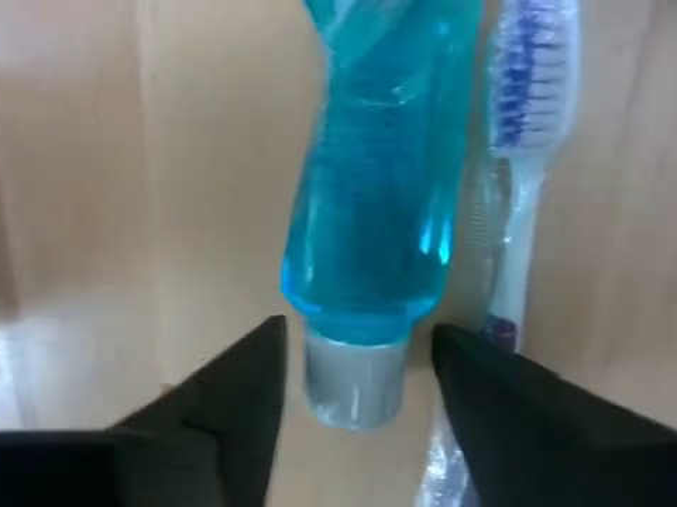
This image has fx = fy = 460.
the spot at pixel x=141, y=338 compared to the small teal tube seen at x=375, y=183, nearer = the small teal tube seen at x=375, y=183
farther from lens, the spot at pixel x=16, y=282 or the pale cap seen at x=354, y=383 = the spot at pixel x=16, y=282
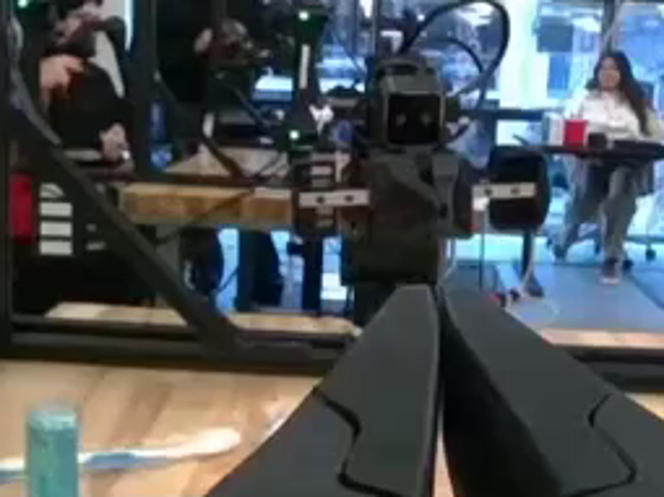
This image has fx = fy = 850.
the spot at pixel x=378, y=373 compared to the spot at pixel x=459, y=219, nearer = the spot at pixel x=378, y=373
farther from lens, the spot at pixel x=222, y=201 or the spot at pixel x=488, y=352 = the spot at pixel x=222, y=201
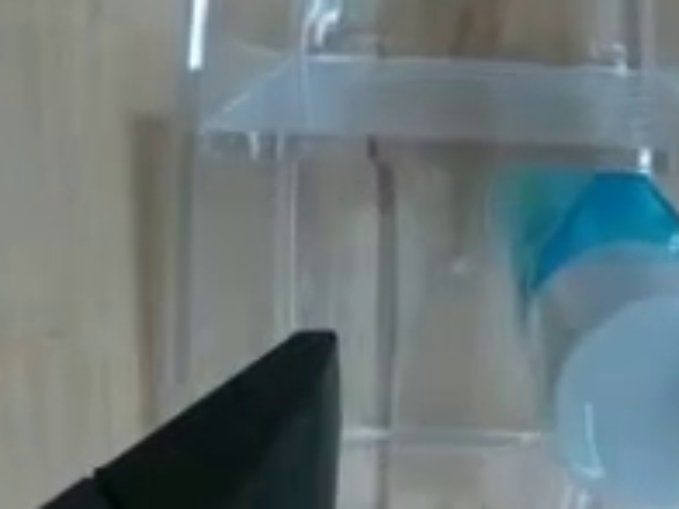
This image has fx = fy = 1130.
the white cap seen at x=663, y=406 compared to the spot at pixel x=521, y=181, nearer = the white cap seen at x=663, y=406
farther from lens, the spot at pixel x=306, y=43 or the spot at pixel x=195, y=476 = the spot at pixel x=306, y=43
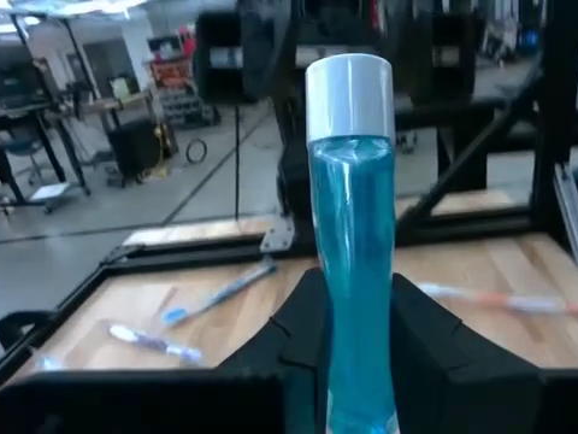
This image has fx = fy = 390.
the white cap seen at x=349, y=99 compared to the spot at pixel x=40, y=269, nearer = the white cap seen at x=349, y=99
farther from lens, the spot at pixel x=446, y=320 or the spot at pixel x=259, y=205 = the spot at pixel x=259, y=205
